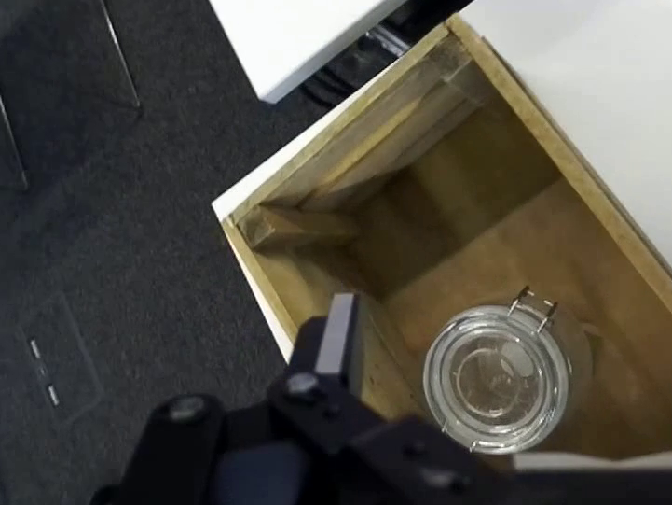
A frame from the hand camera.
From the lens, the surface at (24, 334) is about 198.8 centimeters away.
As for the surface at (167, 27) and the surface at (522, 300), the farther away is the surface at (167, 27).
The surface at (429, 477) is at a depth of 8.6 centimeters.
